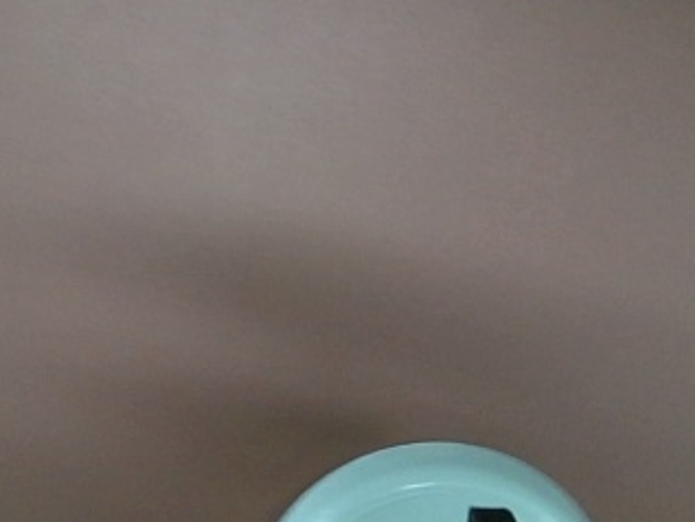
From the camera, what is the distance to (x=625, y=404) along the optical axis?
0.439 metres

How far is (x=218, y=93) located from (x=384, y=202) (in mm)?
96

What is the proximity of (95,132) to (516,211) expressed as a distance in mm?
207

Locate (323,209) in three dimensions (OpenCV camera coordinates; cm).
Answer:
(-1.3, -2.5, 41.3)

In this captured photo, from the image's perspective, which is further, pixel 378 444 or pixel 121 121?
pixel 378 444

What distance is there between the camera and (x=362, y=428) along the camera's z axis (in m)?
0.432

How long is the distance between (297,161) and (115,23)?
110 millimetres

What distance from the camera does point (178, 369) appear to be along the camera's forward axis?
0.420m

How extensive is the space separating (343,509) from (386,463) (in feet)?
0.100

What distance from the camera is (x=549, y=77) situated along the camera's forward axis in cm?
41.1

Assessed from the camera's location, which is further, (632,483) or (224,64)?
(632,483)

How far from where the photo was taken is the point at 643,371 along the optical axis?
43.7cm

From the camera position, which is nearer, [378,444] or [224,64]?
[224,64]

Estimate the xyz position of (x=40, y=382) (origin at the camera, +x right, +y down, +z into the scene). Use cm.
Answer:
(-15.3, 6.1, 41.6)

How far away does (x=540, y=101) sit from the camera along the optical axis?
16.25 inches

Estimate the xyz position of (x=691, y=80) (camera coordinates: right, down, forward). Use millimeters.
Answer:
(164, -87, 416)

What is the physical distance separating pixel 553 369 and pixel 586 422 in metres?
0.032

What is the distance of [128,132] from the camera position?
1.314 feet

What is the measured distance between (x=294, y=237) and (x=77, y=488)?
16.8cm

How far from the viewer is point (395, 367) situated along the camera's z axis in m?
0.428

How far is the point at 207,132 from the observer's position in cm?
40.3
